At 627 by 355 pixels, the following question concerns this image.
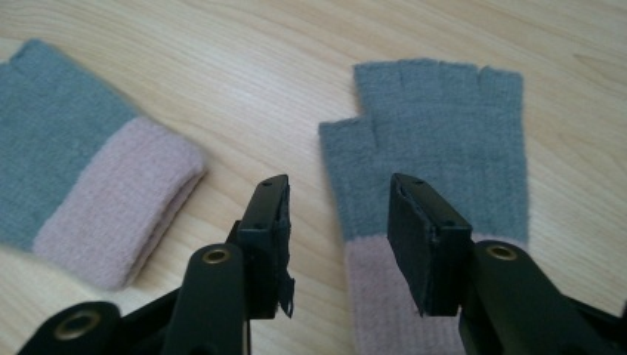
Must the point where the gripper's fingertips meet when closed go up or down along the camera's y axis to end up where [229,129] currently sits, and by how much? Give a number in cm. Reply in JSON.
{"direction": "up", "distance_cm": 3.4}

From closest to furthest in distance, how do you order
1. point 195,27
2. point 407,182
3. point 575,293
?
1. point 407,182
2. point 575,293
3. point 195,27

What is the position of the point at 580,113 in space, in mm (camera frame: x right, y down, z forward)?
(152, -36, 181)

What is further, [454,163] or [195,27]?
[195,27]

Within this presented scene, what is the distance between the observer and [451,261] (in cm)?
7.0

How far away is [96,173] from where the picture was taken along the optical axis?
162 mm

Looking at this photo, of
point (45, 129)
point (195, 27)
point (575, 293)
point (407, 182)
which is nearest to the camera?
point (407, 182)

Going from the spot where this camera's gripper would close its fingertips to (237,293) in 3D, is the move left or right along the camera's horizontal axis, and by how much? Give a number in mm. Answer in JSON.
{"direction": "left", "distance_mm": 22}

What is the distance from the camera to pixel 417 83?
18.2 cm

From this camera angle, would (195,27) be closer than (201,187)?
No

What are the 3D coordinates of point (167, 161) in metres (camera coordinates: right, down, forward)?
(-0.073, -0.008, 0.162)

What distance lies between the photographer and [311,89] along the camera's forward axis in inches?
7.55

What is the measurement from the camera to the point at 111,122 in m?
0.18

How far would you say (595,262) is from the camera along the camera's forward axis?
0.16 metres

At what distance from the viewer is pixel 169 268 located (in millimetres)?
162

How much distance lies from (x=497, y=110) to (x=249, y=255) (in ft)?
0.55

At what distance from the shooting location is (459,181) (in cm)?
16.6

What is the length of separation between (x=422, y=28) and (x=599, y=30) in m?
0.11

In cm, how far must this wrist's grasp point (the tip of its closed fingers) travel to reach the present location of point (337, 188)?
5.4

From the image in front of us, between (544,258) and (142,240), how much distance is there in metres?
0.20

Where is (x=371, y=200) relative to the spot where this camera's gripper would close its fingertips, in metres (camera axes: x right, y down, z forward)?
(0.021, 0.005, 0.051)

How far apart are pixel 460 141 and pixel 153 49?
7.71 inches

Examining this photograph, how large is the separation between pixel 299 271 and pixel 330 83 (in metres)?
0.11

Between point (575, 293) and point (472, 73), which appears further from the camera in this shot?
point (472, 73)

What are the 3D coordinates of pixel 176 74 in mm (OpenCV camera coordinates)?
(-85, -64, 199)

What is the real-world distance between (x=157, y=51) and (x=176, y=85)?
31mm

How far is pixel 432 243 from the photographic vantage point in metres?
0.07
